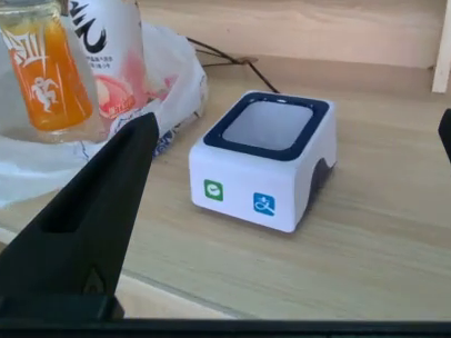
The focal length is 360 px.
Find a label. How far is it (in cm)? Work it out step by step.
Pixel: (56, 97)
Edges: (31, 22), (65, 127)
Apparent size = √((65 − 31)² + (127 − 22)²) = 110 px
Real size ≈ 12.0 cm
Depth = focal length × real size ÷ apparent size = 360 × 12.0 ÷ 110 = 39.3 cm
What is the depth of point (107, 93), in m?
0.391
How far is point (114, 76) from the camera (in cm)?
38.2
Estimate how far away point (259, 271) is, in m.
0.264
